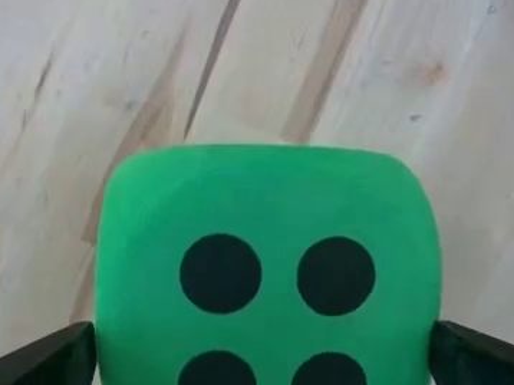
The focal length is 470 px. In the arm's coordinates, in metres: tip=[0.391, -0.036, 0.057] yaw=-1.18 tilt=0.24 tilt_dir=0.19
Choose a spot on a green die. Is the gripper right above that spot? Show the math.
Green die: pixel (270, 265)
Spot straight below the gripper: (265, 337)
Error right in the image ≈ -0.001 m
Error up in the image ≈ 0.019 m
Image right, in the arm's axes = (cos(yaw), sin(yaw)) = (cos(-1.18), sin(-1.18)) = (0.381, -0.925)
Image up, in the arm's axes = (-sin(yaw), cos(yaw)) = (0.925, 0.381)
Move = error right · image right + error up · image up = -0.001 · (0.381, -0.925) + 0.019 · (0.925, 0.381) = (0.017, 0.008) m
Goal = tip + move = (0.391, -0.036) + (0.017, 0.008) = (0.408, -0.028) m
Distance to move = √(0.017² + 0.008²) = 0.019 m
Lined up (within 0.02 m)? 0.019 < 0.02, so yes
